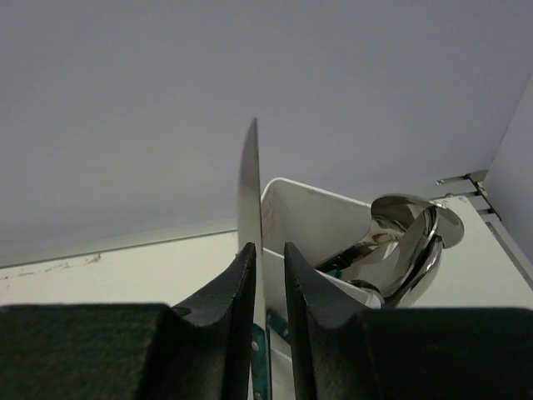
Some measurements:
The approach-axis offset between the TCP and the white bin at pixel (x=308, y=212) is 7.0 cm.
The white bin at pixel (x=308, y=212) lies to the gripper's right.
